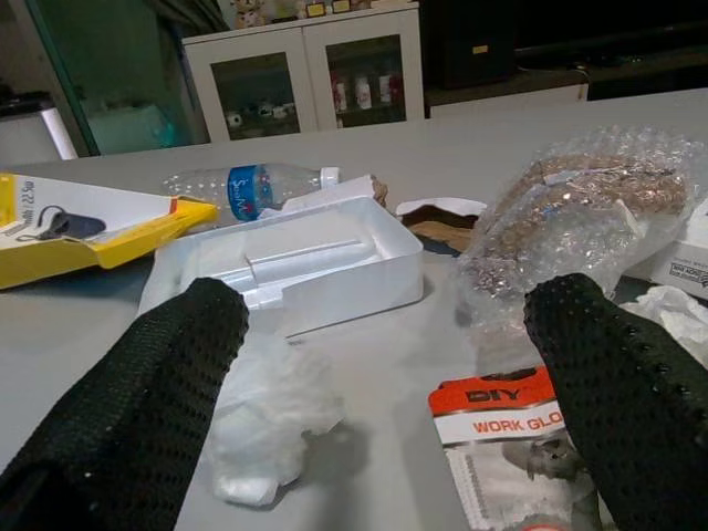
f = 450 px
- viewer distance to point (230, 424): 0.15 m.
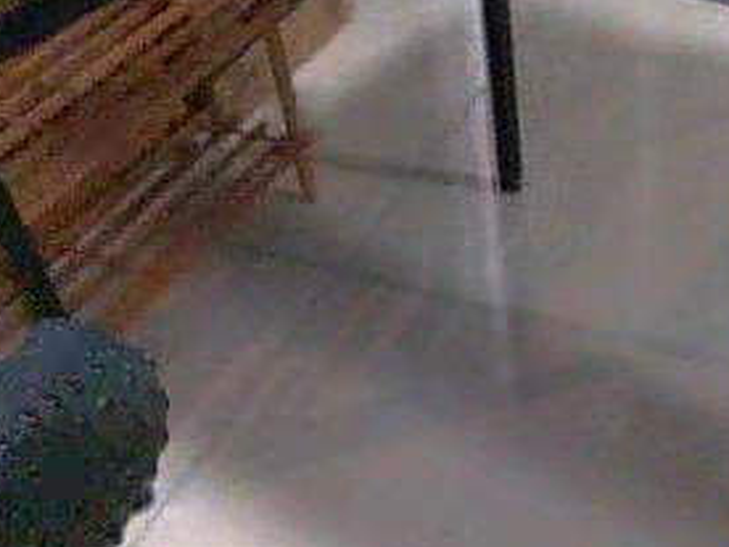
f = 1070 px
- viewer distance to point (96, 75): 1.13 m.
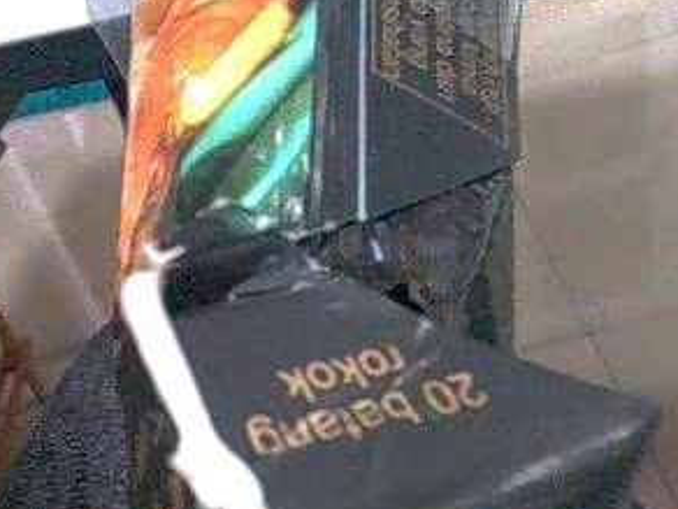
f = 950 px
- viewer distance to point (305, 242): 0.07 m.
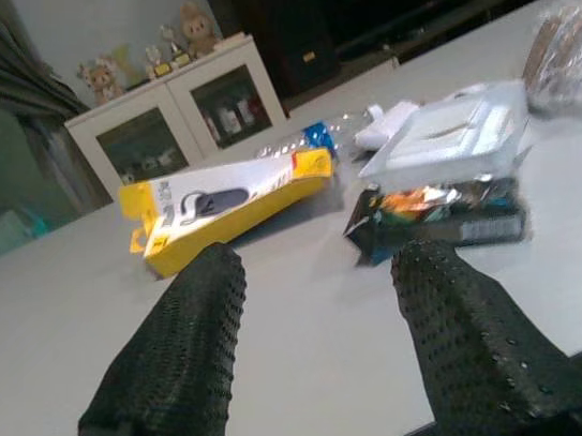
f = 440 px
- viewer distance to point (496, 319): 0.07 m.
